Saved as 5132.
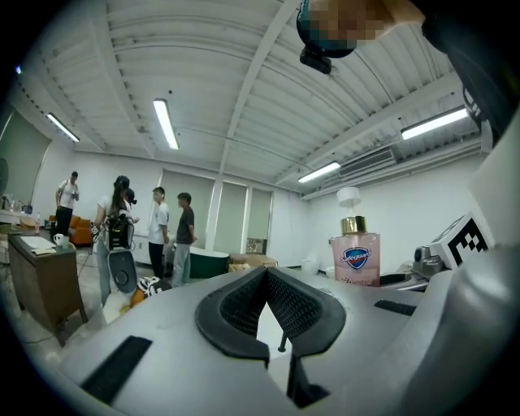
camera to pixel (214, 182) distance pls 3.36 m
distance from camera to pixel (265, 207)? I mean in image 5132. 3.88 m
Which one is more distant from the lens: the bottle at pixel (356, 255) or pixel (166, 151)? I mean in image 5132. Pixel (166, 151)
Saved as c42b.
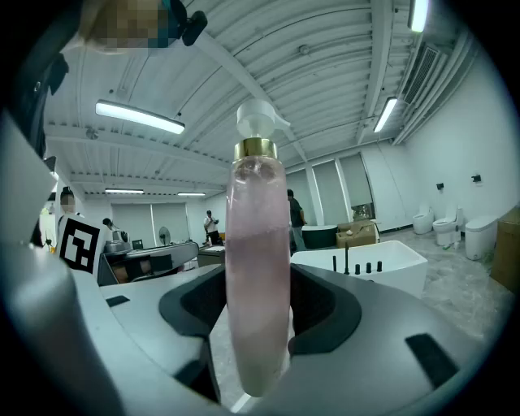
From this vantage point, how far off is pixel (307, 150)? 3.36 m
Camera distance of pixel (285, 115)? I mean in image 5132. 1.53 m
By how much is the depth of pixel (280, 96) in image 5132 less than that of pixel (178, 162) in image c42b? 1.36 m
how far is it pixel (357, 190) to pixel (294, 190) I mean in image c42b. 2.03 m
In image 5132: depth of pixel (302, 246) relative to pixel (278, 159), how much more 1.29 m
